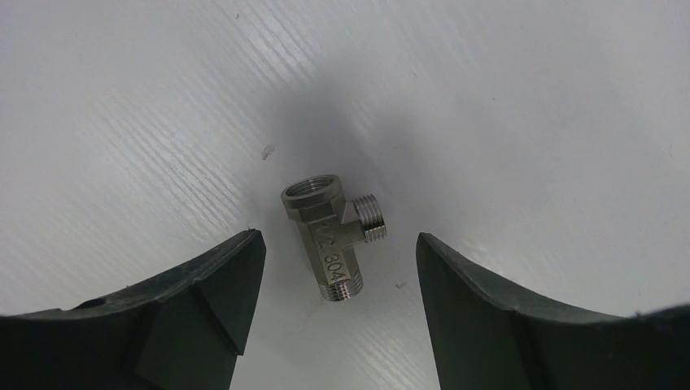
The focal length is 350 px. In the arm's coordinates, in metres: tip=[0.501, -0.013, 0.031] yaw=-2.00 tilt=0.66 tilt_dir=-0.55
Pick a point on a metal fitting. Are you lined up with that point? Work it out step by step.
Metal fitting: at (338, 223)
Spot straight below the gripper: (338, 237)
Gap right in the picture ≈ 0.000 m
Gap up in the picture ≈ 0.008 m
Picture right, in the arm's axes = (cos(yaw), sin(yaw)) = (cos(-2.00), sin(-2.00)) = (-0.416, -0.909)
Picture up, in the arm's axes = (-sin(yaw), cos(yaw)) = (0.909, -0.416)
Move = gap right · picture right + gap up · picture up = 0.000 · (-0.416, -0.909) + 0.008 · (0.909, -0.416) = (0.007, -0.003) m
New position = tip + move = (0.501, -0.013) + (0.007, -0.003) = (0.508, -0.016) m
Distance to move = √(0.007² + (-0.003)²) = 0.008 m
Lined up (within 0.02 m)? 0.008 < 0.02, so yes
